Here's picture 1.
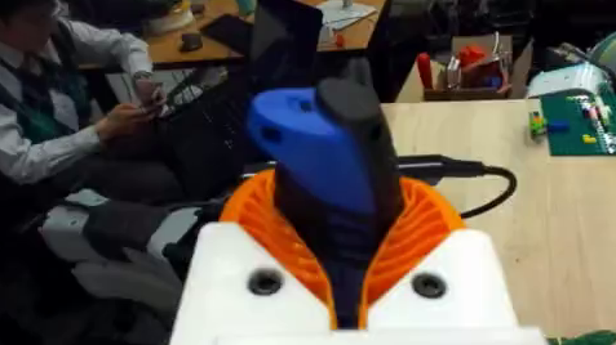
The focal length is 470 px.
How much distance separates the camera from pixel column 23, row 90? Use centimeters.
I'd estimate 134 cm.
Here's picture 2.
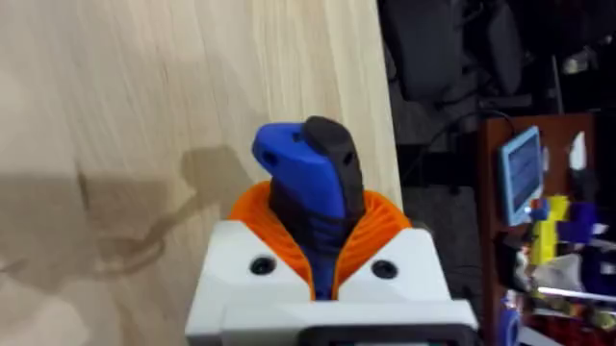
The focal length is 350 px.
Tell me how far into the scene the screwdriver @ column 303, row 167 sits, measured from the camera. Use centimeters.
The screwdriver @ column 303, row 167 sits about 14 cm away.
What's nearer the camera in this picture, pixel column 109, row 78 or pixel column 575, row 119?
Pixel column 109, row 78, it seems.
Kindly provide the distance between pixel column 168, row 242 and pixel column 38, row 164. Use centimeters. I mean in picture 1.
They're about 111 cm apart.
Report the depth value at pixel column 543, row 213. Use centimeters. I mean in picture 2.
It's 120 cm away.
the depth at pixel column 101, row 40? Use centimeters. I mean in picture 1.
Roughly 157 cm from the viewpoint.
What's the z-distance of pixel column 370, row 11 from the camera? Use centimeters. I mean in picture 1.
Pixel column 370, row 11 sits about 147 cm away.
